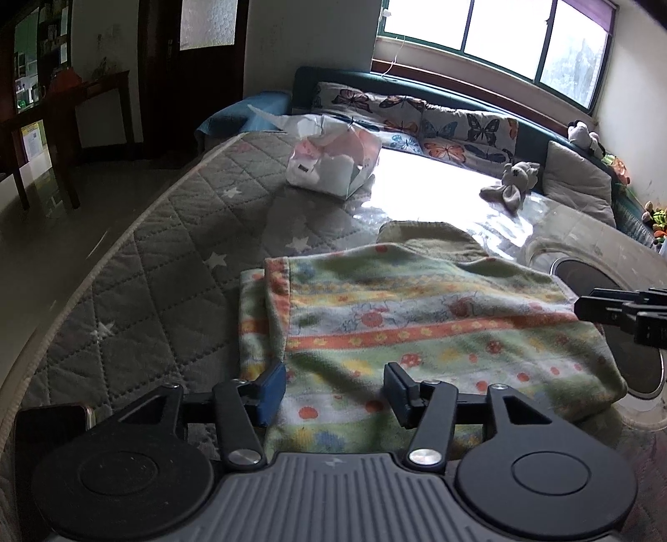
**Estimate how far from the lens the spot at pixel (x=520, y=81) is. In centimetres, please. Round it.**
170

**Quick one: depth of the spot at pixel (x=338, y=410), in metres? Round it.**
0.16

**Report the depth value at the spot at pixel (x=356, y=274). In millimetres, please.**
231

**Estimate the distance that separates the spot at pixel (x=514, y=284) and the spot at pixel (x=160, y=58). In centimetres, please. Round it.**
259

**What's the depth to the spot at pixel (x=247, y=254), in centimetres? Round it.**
26

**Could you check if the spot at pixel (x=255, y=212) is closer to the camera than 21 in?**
yes

